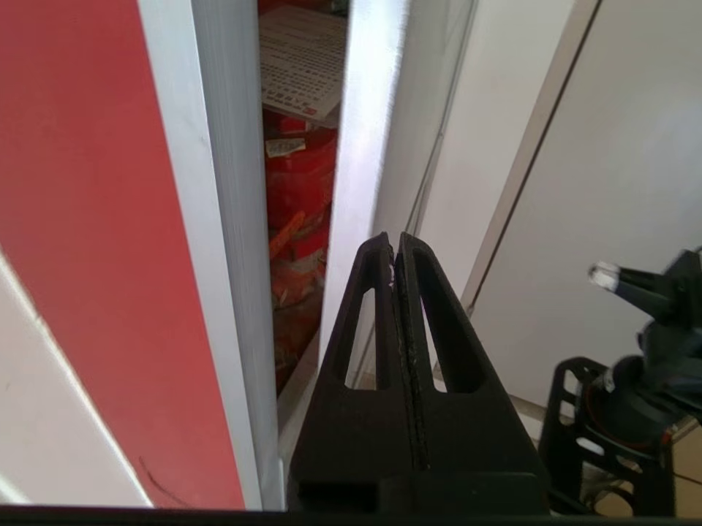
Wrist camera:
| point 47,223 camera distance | 27.7 centimetres. |
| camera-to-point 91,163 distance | 22.9 centimetres. |
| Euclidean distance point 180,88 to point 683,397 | 58.7 centimetres. |
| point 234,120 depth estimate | 20.1 centimetres. |
